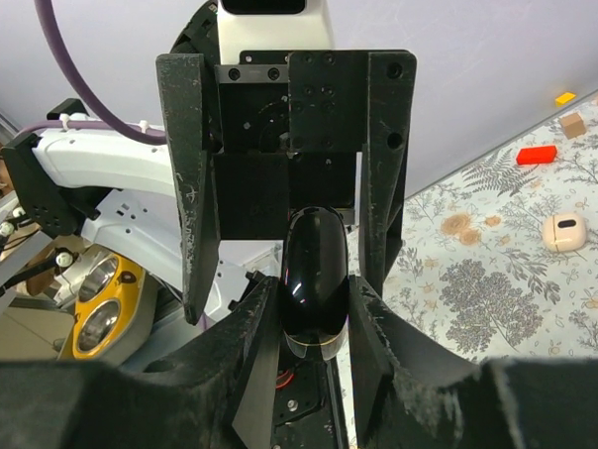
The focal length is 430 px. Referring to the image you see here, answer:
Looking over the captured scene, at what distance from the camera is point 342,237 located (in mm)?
148

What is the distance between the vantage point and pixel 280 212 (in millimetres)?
236

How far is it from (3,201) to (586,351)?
80.0 centimetres

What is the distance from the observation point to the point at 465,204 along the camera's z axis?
2.123ft

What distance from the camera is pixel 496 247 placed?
0.552 metres

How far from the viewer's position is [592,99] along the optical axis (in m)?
0.652

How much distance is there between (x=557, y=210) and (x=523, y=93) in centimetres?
30.6

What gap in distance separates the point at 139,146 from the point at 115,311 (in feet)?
2.259

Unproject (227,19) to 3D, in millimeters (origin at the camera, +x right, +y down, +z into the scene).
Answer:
(-34, -98, 208)

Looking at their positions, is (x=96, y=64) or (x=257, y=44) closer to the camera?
(x=257, y=44)

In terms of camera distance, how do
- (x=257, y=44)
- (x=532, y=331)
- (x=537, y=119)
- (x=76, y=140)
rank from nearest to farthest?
(x=257, y=44), (x=76, y=140), (x=532, y=331), (x=537, y=119)

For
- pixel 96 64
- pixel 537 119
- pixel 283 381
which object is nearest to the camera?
pixel 283 381

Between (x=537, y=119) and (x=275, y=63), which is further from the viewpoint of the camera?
(x=537, y=119)

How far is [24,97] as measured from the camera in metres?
0.710

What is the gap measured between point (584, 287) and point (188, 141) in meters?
0.444

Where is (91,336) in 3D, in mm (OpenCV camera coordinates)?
(-459, 248, 957)

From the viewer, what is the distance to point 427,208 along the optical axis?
2.280 ft

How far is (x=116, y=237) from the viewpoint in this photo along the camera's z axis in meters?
0.487

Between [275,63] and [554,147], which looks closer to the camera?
[275,63]

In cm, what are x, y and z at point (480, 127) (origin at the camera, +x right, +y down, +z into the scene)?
(33.4, -17.8, 77.5)

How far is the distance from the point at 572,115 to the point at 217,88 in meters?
0.601

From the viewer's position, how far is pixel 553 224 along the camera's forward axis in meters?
0.496

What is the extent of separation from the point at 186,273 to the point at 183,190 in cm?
3.8
